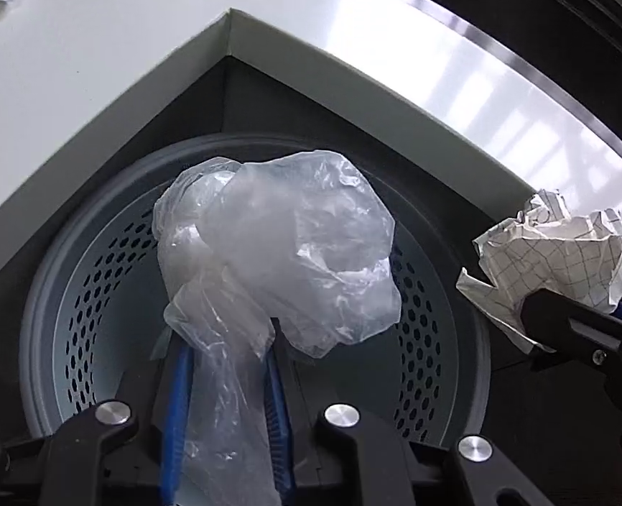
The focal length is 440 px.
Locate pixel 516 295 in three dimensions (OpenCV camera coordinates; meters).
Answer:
(0.081, 0.017, 0.158)

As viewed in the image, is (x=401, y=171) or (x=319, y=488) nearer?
(x=319, y=488)

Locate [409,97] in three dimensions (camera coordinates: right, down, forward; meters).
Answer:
(0.055, -0.080, 0.219)

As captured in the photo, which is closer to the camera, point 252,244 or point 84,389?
point 252,244

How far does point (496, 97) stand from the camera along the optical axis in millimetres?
239

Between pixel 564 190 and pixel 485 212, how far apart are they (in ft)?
0.165

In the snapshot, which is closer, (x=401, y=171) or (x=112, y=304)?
(x=401, y=171)

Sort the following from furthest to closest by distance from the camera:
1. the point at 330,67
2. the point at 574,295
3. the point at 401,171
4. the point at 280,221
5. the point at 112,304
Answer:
1. the point at 112,304
2. the point at 401,171
3. the point at 330,67
4. the point at 574,295
5. the point at 280,221

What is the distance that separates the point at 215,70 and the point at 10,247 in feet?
0.570

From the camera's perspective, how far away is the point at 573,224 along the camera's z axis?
14.5 cm

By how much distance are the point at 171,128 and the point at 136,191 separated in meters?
0.048

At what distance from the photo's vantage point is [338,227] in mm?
102

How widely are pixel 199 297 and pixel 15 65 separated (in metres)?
0.178

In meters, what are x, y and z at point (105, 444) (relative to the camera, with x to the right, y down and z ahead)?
(-0.035, 0.035, 0.067)

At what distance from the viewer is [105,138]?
0.191m

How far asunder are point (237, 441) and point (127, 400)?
0.140 feet

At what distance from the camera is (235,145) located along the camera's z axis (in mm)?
259

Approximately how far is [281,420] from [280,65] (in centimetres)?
21.2

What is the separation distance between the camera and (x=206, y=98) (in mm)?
277

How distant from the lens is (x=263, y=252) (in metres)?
0.099

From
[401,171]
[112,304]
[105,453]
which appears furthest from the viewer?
[112,304]

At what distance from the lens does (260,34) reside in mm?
228

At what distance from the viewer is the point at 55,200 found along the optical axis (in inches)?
7.15
